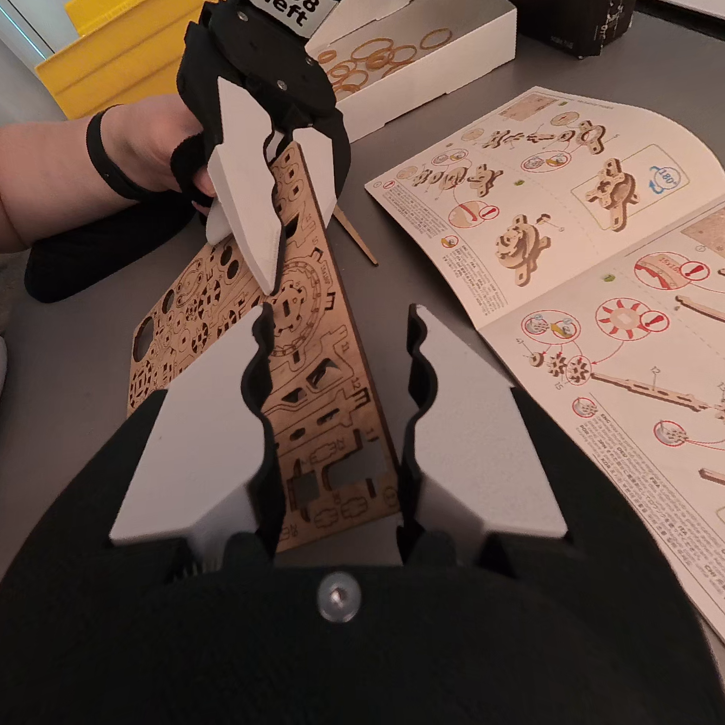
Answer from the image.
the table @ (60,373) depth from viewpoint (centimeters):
28
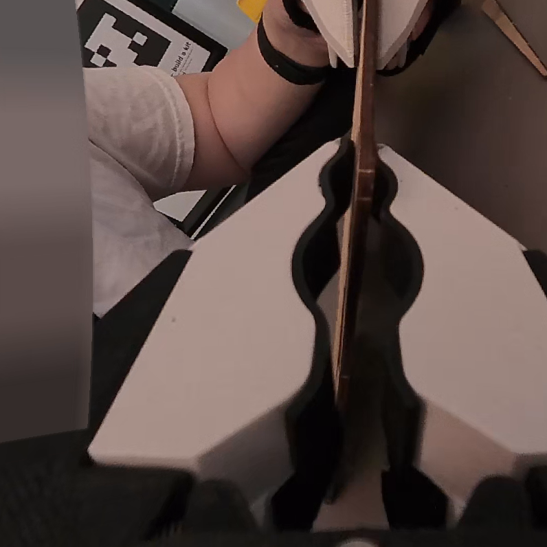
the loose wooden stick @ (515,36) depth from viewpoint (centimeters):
24
